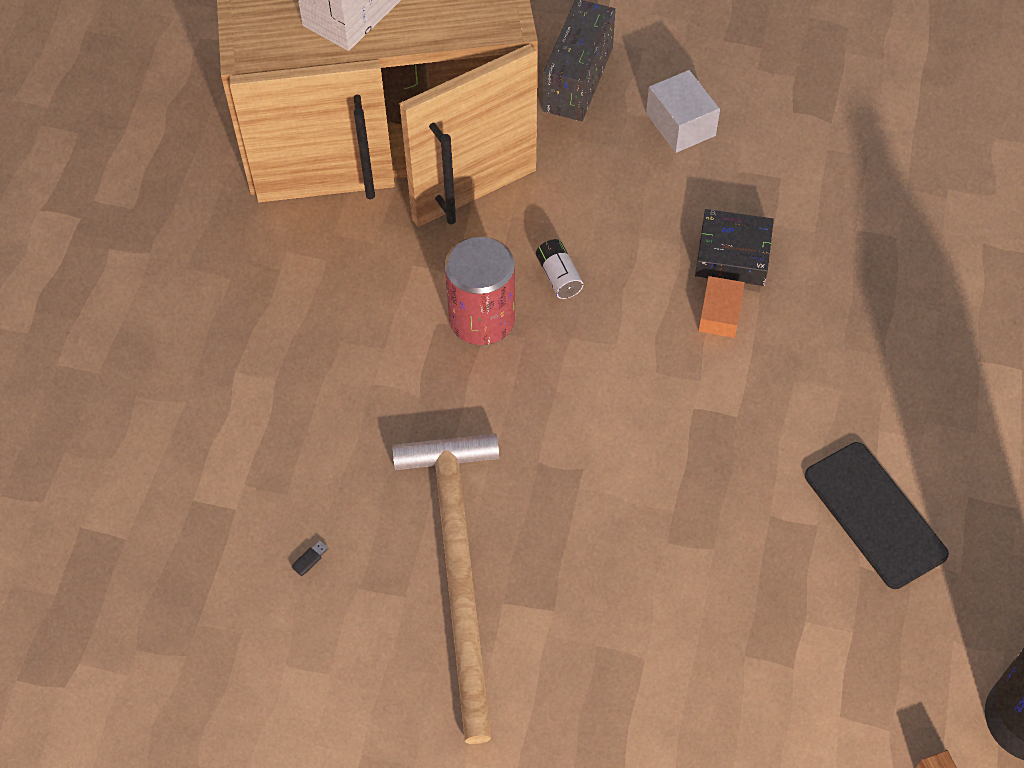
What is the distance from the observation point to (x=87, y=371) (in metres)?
1.671

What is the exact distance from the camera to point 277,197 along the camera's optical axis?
1.782m

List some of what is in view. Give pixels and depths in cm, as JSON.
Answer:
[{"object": "battery", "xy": [559, 269], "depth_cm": 169.7}, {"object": "hammer", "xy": [458, 563], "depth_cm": 152.3}]

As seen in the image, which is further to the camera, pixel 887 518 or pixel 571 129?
pixel 571 129

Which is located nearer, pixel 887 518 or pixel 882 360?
pixel 887 518

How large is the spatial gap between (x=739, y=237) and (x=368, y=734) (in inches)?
27.14

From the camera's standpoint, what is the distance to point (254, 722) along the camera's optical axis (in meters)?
1.467

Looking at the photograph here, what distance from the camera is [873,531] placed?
61.29 inches

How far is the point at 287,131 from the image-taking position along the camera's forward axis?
66.37 inches

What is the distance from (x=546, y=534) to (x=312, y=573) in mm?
242

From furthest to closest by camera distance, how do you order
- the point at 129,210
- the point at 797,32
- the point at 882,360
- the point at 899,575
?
the point at 797,32
the point at 129,210
the point at 882,360
the point at 899,575

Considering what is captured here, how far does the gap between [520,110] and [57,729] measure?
0.813 meters

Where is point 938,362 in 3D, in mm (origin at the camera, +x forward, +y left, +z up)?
(1669, -468, 24)

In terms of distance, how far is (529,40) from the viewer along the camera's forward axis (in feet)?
5.378

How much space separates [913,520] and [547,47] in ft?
2.482

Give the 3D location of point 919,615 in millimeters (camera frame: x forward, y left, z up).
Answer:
(1518, -407, -231)

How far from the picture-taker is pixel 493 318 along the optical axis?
5.375 feet

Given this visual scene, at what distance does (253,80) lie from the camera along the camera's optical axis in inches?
63.53
